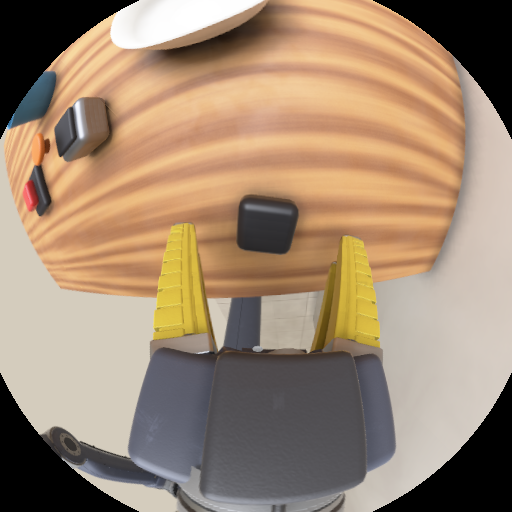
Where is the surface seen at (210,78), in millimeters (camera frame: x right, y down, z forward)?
(-40, -156, 86)

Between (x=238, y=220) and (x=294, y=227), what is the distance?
51mm

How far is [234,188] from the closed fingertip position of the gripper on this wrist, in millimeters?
66

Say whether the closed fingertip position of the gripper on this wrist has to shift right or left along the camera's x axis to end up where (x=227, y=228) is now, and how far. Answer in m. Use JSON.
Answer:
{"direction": "left", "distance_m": 0.041}

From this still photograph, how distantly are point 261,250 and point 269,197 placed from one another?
51 millimetres

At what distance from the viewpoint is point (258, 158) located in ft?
0.44

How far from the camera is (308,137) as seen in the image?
11.9 cm

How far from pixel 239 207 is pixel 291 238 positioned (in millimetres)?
56

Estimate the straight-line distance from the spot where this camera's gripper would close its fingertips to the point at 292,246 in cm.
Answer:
5.5

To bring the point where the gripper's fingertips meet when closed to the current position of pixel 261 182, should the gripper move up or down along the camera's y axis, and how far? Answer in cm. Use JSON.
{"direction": "up", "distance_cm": 6.2}

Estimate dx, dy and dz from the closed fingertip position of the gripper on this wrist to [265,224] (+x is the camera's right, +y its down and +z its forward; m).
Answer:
(-0.002, -0.020, -0.001)

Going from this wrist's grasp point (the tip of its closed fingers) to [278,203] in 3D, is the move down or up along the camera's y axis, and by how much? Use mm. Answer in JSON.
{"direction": "up", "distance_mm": 37}

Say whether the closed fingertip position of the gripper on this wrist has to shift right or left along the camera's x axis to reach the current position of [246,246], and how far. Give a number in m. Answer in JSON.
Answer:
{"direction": "left", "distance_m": 0.019}

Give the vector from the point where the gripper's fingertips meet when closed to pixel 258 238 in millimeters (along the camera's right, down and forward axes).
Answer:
(-8, -9, 8)

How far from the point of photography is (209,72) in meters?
0.08

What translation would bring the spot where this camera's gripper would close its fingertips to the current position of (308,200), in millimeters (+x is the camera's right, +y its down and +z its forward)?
(42, -48, 11)

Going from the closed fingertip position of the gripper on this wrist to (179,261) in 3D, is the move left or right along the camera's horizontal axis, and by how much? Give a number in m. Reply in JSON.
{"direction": "left", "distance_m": 0.054}

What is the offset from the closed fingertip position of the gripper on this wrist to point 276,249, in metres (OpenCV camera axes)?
(0.009, 0.001, 0.015)

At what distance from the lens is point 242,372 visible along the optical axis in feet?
0.09

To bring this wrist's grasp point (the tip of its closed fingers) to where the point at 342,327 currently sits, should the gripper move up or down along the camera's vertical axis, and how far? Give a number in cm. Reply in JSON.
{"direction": "down", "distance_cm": 3.9}
